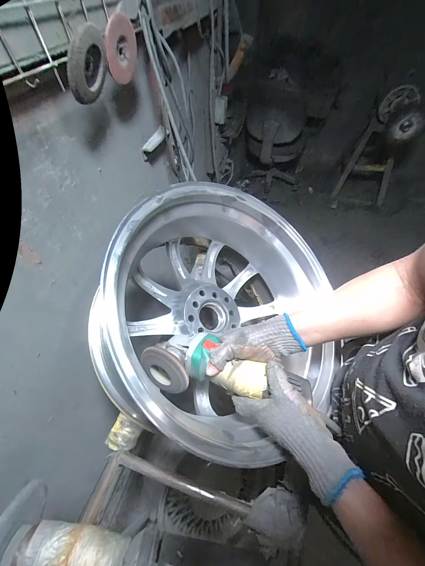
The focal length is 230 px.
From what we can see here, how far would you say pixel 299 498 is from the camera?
374 millimetres

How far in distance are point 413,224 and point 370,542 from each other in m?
2.031

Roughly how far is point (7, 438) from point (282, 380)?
0.537 m

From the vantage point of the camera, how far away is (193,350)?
41.0 cm

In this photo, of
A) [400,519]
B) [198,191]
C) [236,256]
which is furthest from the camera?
[236,256]

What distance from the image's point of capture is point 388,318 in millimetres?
336

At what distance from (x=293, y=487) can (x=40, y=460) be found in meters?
0.586

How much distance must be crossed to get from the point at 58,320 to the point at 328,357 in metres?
0.587

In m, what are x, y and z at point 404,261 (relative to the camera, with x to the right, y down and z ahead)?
(0.268, -0.029, 0.328)

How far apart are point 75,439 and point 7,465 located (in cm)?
20.6

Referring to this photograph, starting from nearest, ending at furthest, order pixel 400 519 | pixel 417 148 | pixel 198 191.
pixel 400 519 → pixel 198 191 → pixel 417 148

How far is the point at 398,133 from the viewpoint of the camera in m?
1.225

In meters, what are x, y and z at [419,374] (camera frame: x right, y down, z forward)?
(0.194, 0.086, 0.220)

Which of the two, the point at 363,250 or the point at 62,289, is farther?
the point at 363,250

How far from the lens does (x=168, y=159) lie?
743mm

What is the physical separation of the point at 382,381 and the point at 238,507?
323 mm

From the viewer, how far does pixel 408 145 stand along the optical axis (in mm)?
1480

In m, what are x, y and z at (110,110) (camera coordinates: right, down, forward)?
(-0.216, -0.366, 0.498)

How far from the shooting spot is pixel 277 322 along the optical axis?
390 millimetres

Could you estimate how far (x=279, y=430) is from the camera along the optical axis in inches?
12.29

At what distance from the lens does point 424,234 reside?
165.6 cm

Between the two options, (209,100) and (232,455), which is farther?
(209,100)
